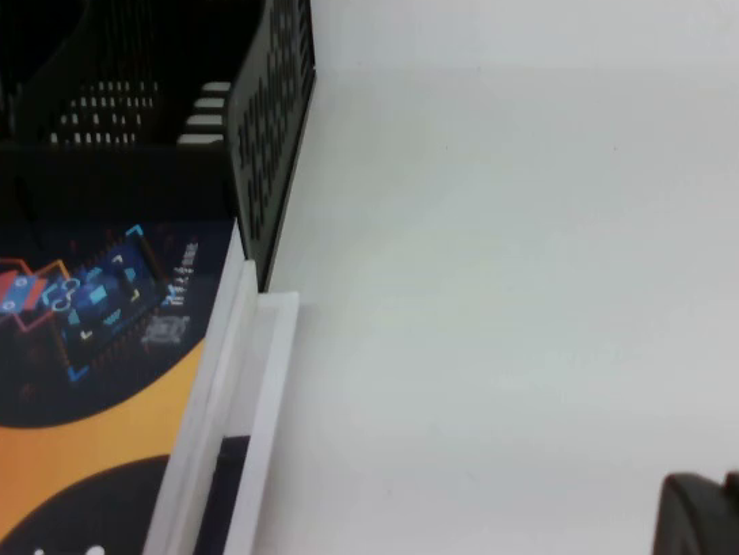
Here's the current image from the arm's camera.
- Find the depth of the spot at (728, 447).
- The depth is 31.5cm.
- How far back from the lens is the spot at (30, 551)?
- It's roughly 23.5cm from the lens.
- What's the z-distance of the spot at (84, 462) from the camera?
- Close to 26.1cm.
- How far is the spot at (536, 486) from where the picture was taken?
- The depth is 30.2cm.
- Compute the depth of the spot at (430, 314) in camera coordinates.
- I'd estimate 38.1cm.
